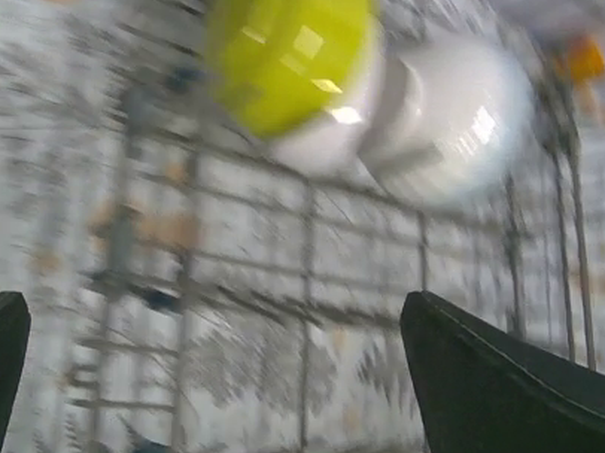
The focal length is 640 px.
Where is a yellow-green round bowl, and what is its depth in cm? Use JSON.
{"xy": [292, 8], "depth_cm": 32.5}
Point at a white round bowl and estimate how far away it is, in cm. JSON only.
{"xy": [315, 149], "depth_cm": 36.9}
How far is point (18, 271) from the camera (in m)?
0.355
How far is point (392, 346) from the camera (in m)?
0.491
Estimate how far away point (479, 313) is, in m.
0.551
